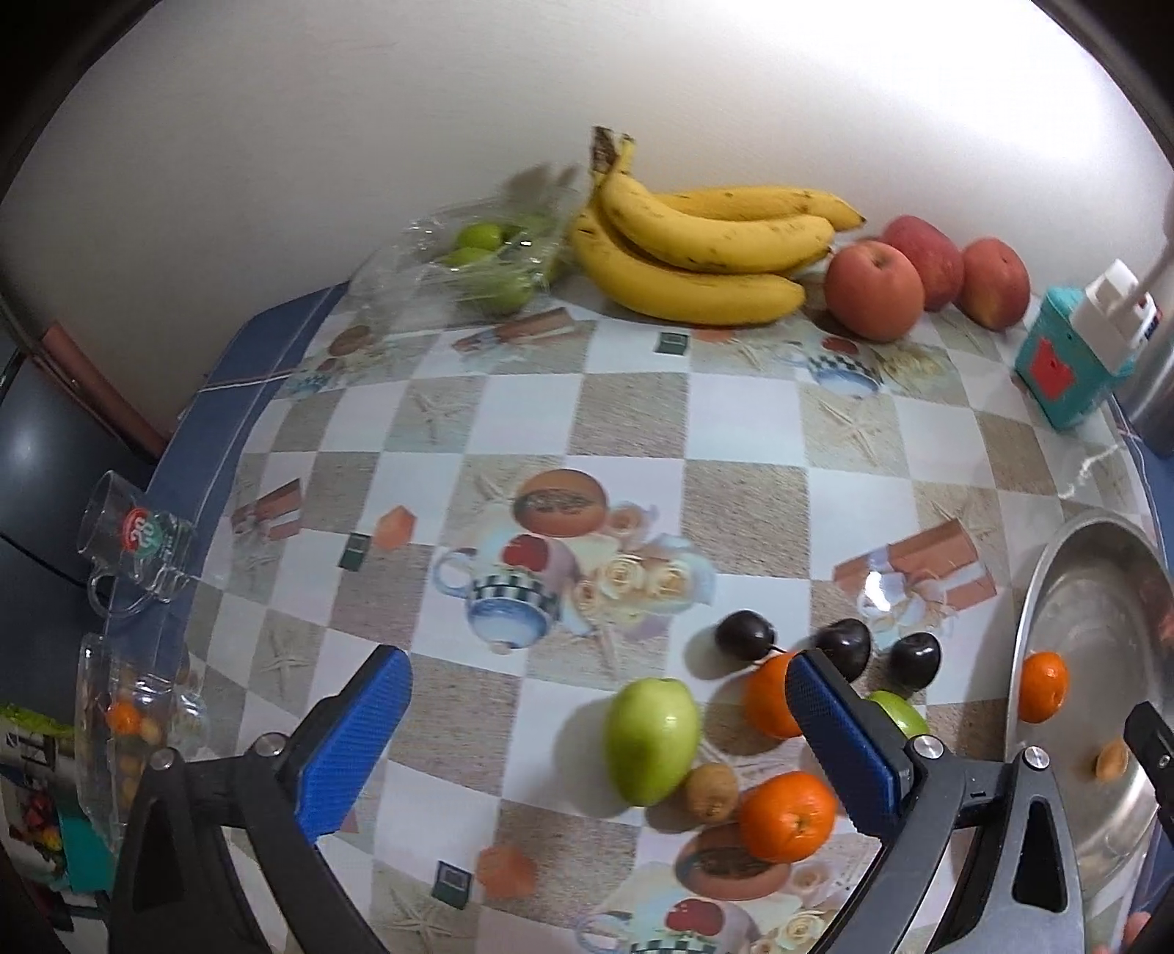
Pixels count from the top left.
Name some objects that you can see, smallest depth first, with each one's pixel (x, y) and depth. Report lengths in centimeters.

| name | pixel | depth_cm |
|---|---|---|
| green lime | [909, 721] | 13.2 |
| small brown fruit | [711, 791] | 14.5 |
| green pear | [652, 732] | 15.0 |
| red apple | [872, 288] | 21.4 |
| red apple | [938, 263] | 21.8 |
| yellow banana bunch | [683, 240] | 23.8 |
| yellow banana bunch | [750, 202] | 24.3 |
| yellow banana bunch | [645, 285] | 26.5 |
| green lime | [502, 290] | 29.0 |
| green lime | [461, 257] | 32.3 |
| green lime | [489, 236] | 33.6 |
| clear plastic bag | [416, 270] | 36.4 |

